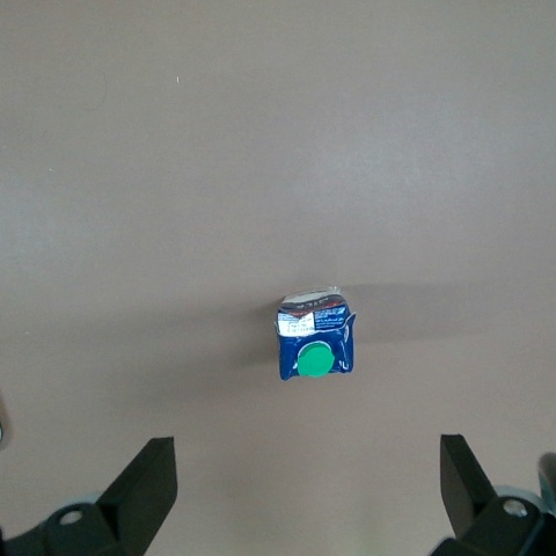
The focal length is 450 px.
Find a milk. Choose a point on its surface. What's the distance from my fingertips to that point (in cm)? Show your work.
Where the fingertips would meet: at (308, 443), depth: about 16.4 cm
Milk: at (315, 337), depth: about 41.3 cm
Forward = object depth - fingertip depth = 41.3 - 16.4 = 24.9 cm
Right of the fingertips: about -0.9 cm
Down from the fingertips: about -0.7 cm
Distance = sqrt(forward^2 + right^2 + down^2) = sqrt(24.9^2 + (-0.9)^2 + (-0.7)^2) = 24.9 cm
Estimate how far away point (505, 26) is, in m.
0.57
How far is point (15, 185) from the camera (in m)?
0.58
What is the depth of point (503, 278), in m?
0.61
